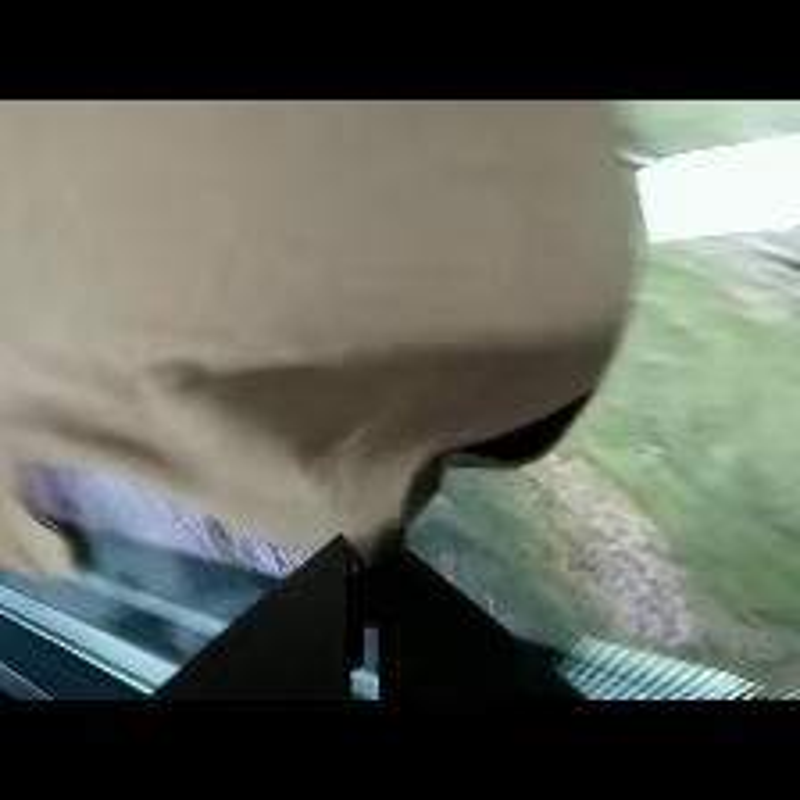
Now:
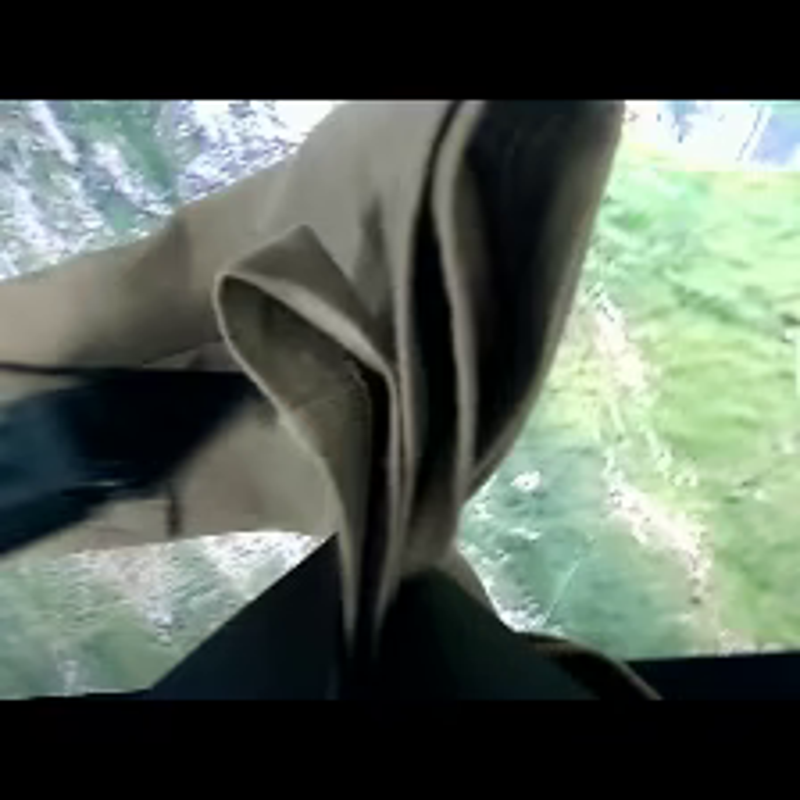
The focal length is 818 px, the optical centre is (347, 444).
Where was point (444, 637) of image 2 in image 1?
on the gripper
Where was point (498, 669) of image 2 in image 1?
on the gripper
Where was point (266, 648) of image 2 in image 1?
on the gripper
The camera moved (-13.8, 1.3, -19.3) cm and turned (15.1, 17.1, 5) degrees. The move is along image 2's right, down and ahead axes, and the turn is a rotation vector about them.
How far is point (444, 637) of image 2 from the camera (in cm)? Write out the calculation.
In image 1: it moves with the camera, so can't triangulate
Estimated depth ≈ 13.6 cm
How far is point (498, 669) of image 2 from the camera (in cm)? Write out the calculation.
In image 1: it moves with the camera, so can't triangulate
Estimated depth ≈ 12.6 cm
